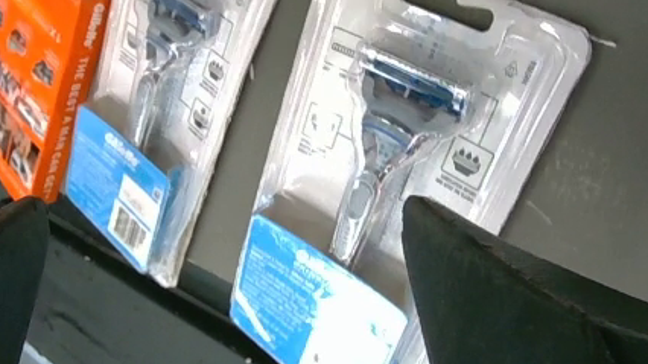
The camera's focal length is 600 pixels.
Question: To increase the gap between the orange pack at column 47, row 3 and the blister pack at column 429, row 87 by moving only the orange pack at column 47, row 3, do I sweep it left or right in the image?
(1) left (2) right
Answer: 1

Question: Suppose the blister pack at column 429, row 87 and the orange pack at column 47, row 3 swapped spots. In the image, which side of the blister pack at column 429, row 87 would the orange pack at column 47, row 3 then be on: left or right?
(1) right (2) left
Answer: 1

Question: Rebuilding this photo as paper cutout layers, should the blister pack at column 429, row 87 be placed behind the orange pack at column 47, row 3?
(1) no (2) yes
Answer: 1

